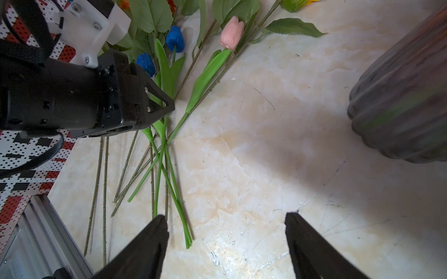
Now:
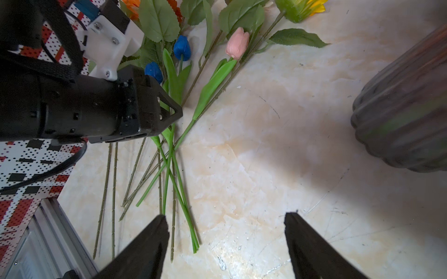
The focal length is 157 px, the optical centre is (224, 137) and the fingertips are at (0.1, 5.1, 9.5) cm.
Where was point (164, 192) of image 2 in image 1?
[157, 187]
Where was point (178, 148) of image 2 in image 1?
[171, 142]
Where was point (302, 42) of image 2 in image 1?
[299, 31]
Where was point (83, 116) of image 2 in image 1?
[56, 105]
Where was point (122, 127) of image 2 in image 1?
[104, 119]
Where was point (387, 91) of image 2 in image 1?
[384, 79]
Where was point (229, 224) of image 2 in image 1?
[223, 219]
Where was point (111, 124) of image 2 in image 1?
[92, 116]
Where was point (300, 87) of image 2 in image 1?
[296, 78]
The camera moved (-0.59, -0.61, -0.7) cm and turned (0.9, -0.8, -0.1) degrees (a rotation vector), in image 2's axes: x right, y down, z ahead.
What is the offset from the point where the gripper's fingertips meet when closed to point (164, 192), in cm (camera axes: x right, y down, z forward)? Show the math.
Match in image 1: (157, 187)
Lens distortion: small
Without the rotation = (157, 187) rotated by (-0.9, 0.8, 0.1) degrees = (159, 189)
Disparity in x = 159 − 164 = -5 px, too small to triangulate
Depth by eye ≈ 25.7 cm
Right of the camera ≈ -9.9 cm
Down from the camera ≈ 8.5 cm
Offset = (right, down, depth) − fingertips = (-9.9, 8.5, 25.7) − (0.1, 5.1, 9.5) = (-10.0, 3.4, 16.2) cm
Would the fingertips close on that exact spot? no
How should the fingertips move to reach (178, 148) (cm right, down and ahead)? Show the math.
Match in image 1: (171, 142)
Lens distortion: small
Without the rotation = (171, 142) rotated by (-0.9, 0.8, 0.1) degrees = (173, 144)
Disparity in x = 173 − 178 = -5 px, too small to triangulate
Depth by eye ≈ 28.6 cm
Right of the camera ≈ -8.5 cm
Down from the camera ≈ 1.9 cm
Offset = (right, down, depth) − fingertips = (-8.5, 1.9, 28.6) − (0.1, 5.1, 9.5) = (-8.6, -3.2, 19.1) cm
Would the fingertips close on that exact spot? no
